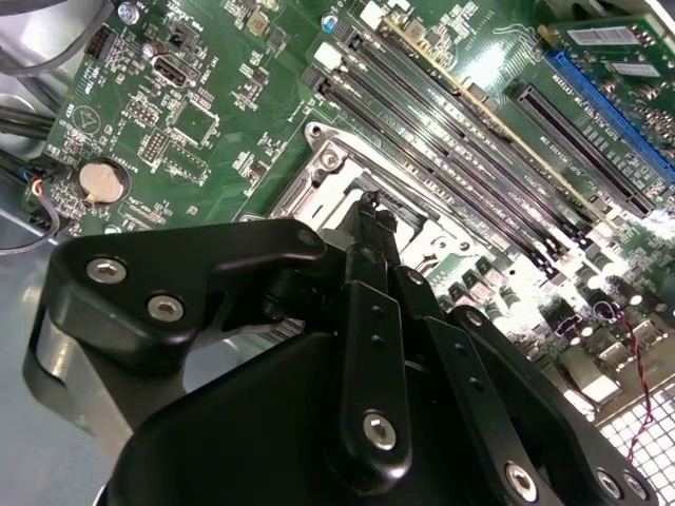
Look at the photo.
Looking through the camera, the spot at column 30, row 483 is about 11in away.
In camera coordinates, the spot at column 329, row 193 has a depth of 8in.
The camera sees the spot at column 81, row 253 at a depth of 3in.
In the real scene, the spot at column 159, row 218 and the spot at column 329, row 193 are separated by 3in, point to point.
The depth of the spot at column 469, row 160 is 7in.
A string stretched from the spot at column 469, row 160 to the spot at column 629, row 74 would measure 3in.
Subtracting the depth of the spot at column 629, row 74 from that of the spot at column 166, row 163 gives 2in.
The distance from the spot at column 166, row 163 to the spot at column 81, row 253 is 5in.
